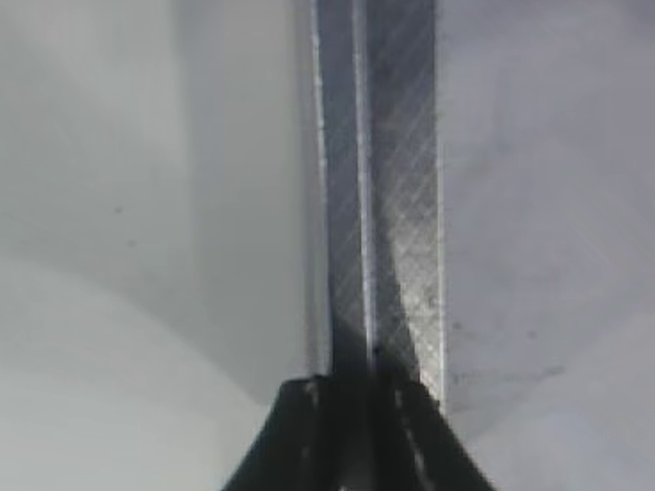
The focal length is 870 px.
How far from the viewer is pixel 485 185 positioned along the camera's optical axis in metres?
0.117

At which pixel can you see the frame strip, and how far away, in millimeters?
[383,137], 114 millimeters

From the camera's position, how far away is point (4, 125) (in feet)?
0.354

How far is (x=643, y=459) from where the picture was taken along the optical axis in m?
0.133

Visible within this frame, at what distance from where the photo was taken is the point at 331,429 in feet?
0.377

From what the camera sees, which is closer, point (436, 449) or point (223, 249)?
point (436, 449)

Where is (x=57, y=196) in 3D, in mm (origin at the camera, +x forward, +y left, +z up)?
(112, 34, 6)

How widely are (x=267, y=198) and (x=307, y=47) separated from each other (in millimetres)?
21

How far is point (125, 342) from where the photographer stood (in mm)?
119

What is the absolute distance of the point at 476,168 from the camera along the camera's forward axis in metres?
0.117

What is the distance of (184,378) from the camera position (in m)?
0.122

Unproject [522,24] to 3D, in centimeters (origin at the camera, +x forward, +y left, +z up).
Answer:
(11.1, -2.5, 2.8)

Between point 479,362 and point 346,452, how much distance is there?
2.3 centimetres

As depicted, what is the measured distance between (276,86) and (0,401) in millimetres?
56

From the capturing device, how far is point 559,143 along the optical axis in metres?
0.117

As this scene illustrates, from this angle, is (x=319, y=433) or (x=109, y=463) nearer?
(x=319, y=433)
